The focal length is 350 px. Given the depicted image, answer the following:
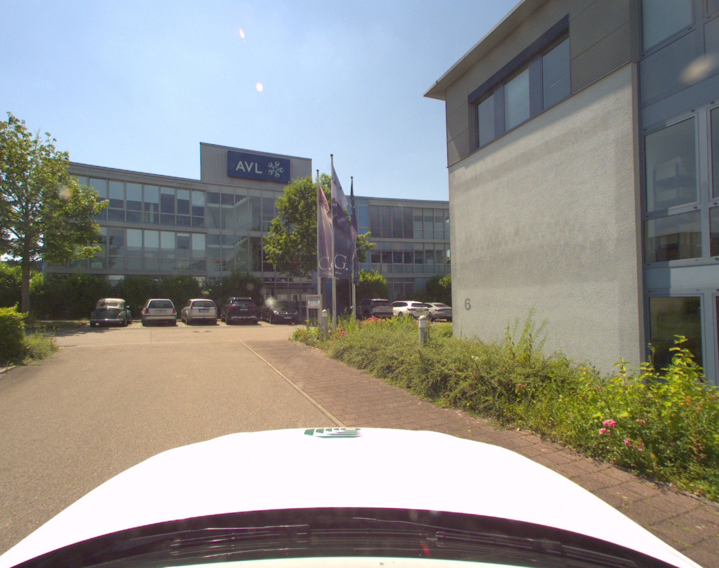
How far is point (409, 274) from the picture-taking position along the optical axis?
36.5 meters

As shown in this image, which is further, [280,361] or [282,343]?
[282,343]

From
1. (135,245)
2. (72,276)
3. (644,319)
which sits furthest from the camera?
(135,245)

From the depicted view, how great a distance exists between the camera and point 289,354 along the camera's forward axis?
30.6 ft

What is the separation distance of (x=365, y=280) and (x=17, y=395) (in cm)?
2615

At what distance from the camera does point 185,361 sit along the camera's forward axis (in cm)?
804

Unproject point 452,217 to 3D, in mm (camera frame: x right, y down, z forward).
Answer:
(3212, -2319, 12763)

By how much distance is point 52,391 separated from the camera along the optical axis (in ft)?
17.4

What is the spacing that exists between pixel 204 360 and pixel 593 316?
9101mm

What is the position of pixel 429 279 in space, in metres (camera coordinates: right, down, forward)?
(6.52, -0.41, 34.25)

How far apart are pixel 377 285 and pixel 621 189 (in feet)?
76.1

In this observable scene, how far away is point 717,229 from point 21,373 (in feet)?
46.6

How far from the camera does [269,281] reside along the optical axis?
33.3m

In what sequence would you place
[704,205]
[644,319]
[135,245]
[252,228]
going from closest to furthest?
1. [704,205]
2. [644,319]
3. [135,245]
4. [252,228]

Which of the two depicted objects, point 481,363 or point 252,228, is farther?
point 252,228

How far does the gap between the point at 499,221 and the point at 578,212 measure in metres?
2.37

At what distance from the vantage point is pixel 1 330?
7375mm

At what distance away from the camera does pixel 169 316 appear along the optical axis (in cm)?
1790

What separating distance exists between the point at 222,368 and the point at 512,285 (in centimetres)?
812

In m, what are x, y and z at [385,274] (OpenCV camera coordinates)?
(2.41, -0.87, 35.68)

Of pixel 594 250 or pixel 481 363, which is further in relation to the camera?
pixel 594 250

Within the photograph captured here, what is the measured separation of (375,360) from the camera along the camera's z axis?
23.6 ft

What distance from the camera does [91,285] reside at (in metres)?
20.7
